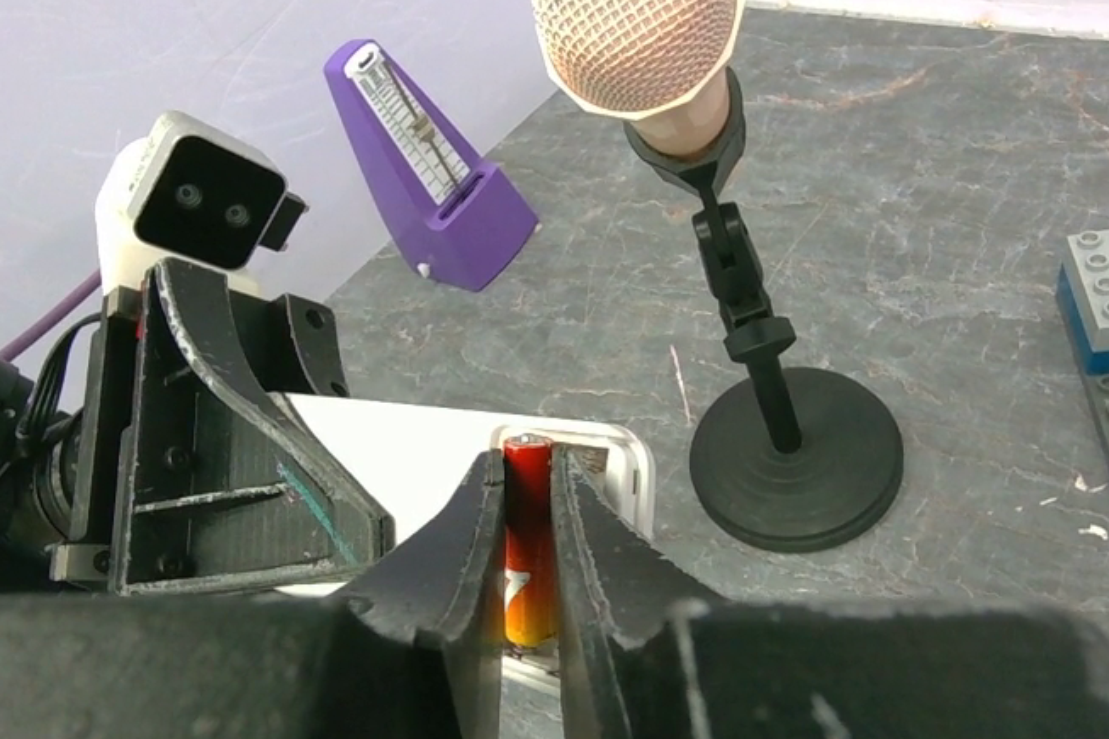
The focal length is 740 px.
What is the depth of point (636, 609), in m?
0.073
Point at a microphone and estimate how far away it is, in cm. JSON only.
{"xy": [637, 31], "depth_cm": 15.1}
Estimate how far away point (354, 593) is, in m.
0.080
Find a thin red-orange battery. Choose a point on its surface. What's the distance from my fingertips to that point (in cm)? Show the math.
Where the fingertips would meet: at (529, 467), depth ≈ 14.9 cm
Thin red-orange battery: at (532, 622), depth ≈ 14.3 cm
Ahead = object depth - fingertip depth = 14.3 - 14.9 = -0.6 cm
Right of the fingertips ≈ 0.1 cm
Down from the fingertips ≈ 3.0 cm
Distance = √(ahead² + right² + down²) = √((-0.6)² + 0.1² + 3.0²) = 3.1 cm
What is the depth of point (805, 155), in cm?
56.7
